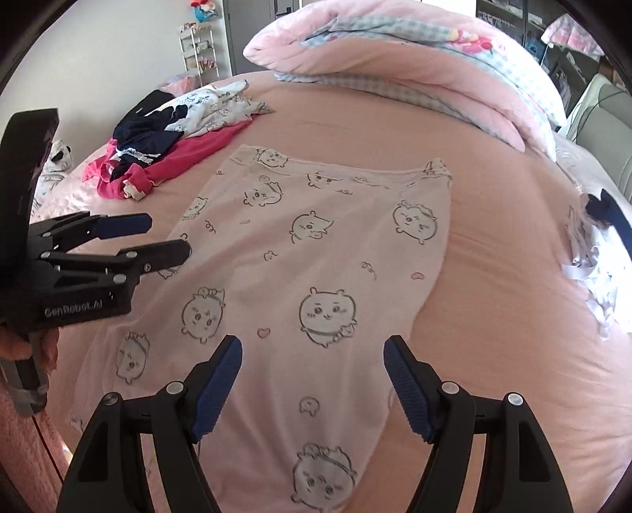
Let me know the depth of the spot at <478, 264>.
a. 80.3 centimetres
b. 38.2 centimetres
c. 8.6 centimetres
d. 18.2 centimetres
Answer: d
So is the spot at <247, 372> further from the camera than 9.1 centimetres, would you say?
a. No
b. Yes
Answer: b
Compute the depth of the spot at <522, 216> in camera coordinates.
a. 12.7 centimetres
b. 22.7 centimetres
c. 7.0 centimetres
d. 3.9 centimetres
Answer: b
depth from camera for the spot at <276, 97>
a. 100.8 centimetres
b. 52.0 centimetres
Answer: b
Report the depth value at the spot at <296, 467>.
a. 5.6 centimetres
b. 9.7 centimetres
c. 3.2 centimetres
d. 16.9 centimetres
Answer: b
